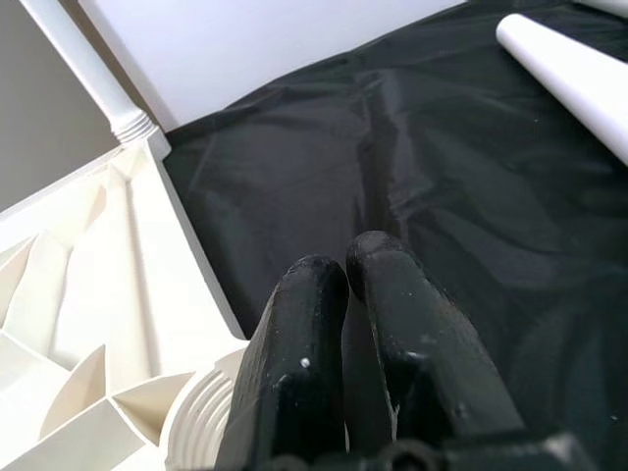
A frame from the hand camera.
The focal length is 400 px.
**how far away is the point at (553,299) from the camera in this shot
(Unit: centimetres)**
15.2 centimetres.

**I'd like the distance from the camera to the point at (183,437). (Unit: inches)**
4.7 inches.

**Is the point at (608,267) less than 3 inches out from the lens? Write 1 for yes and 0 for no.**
0

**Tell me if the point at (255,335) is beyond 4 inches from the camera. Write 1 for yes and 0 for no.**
0

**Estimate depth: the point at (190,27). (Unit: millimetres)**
463 millimetres.

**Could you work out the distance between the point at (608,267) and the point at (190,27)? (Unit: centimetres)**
47.7 centimetres.

